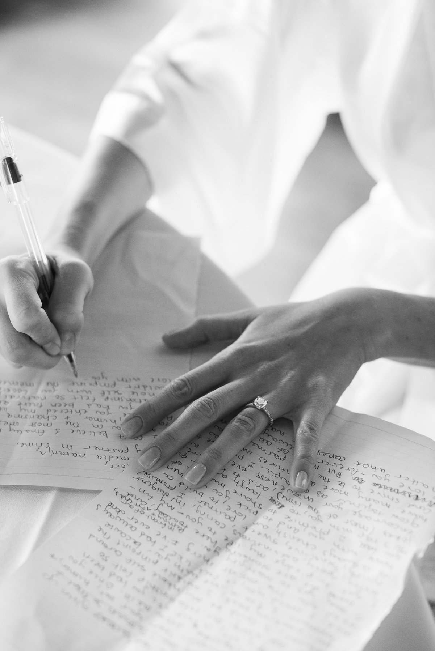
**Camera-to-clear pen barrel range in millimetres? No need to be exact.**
502 millimeters

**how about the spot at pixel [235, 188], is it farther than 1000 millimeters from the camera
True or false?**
false

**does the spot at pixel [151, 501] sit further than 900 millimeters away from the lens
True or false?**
false

